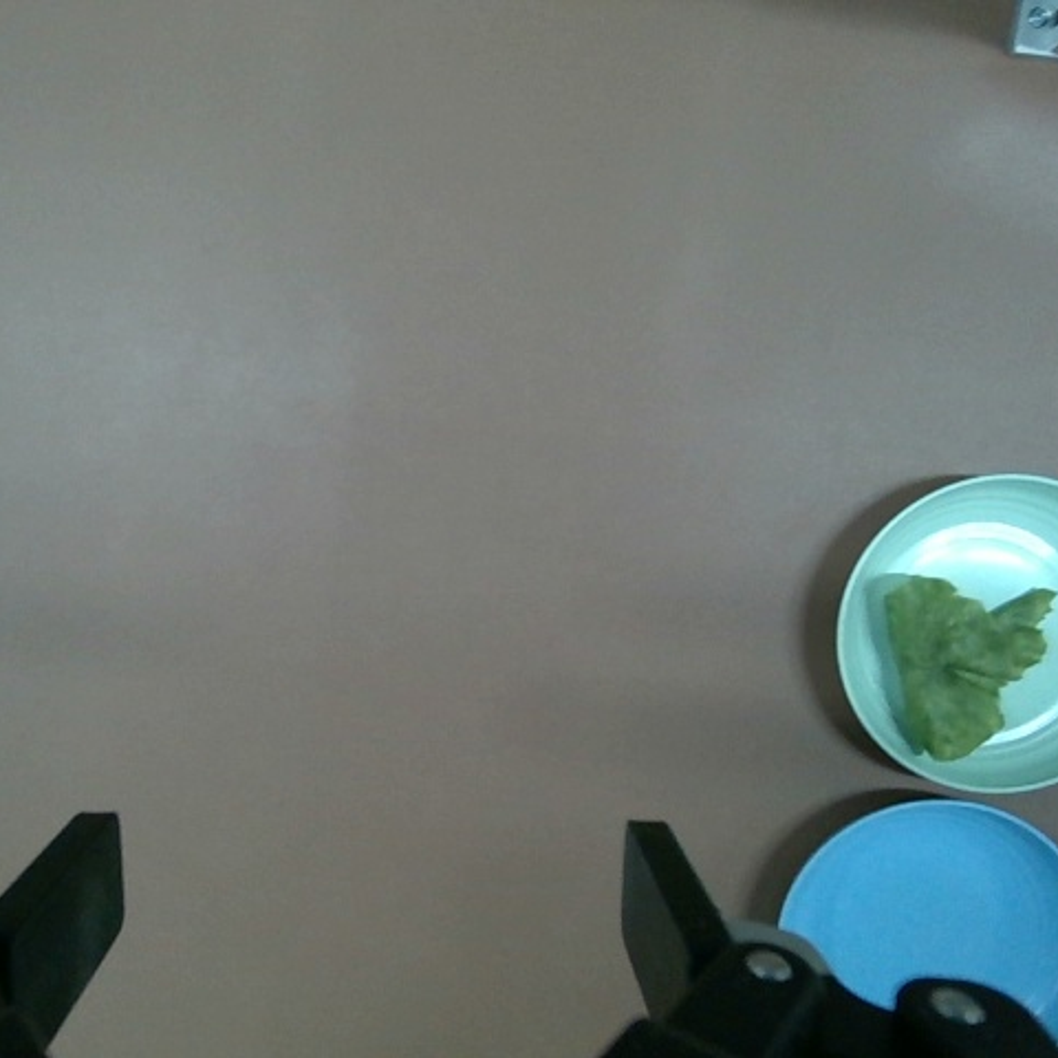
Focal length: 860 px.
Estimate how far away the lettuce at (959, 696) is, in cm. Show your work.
Real size: about 9.8 cm
Edges: (953, 758), (969, 600)
Apparent size = sqrt((969 - 953)^2 + (758 - 600)^2) = 159 px
Distance = focal length * real size / apparent size = 860 * 9.8 / 159 = 53.0 cm
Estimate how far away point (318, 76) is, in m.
0.538
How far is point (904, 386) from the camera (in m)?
0.532
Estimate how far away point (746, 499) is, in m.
0.543
